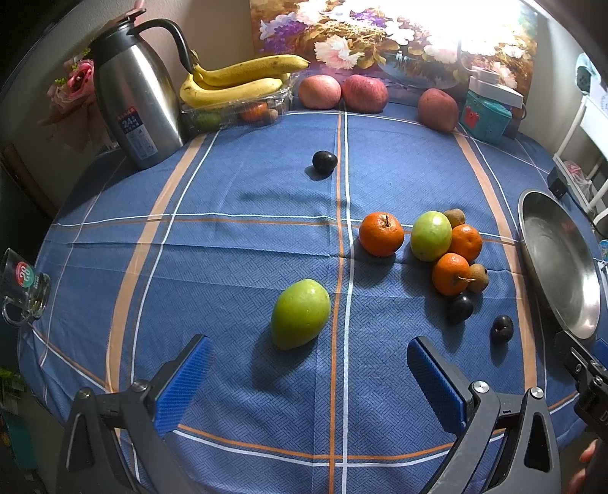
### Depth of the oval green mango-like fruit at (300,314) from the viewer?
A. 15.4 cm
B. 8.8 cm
A

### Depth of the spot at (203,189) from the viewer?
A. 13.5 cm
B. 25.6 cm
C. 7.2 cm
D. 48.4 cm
B

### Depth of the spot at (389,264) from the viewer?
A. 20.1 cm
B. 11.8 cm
A

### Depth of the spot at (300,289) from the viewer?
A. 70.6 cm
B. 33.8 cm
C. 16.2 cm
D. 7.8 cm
C

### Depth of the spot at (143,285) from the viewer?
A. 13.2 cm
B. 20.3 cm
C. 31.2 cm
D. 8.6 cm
B

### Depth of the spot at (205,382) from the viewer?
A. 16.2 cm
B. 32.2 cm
A

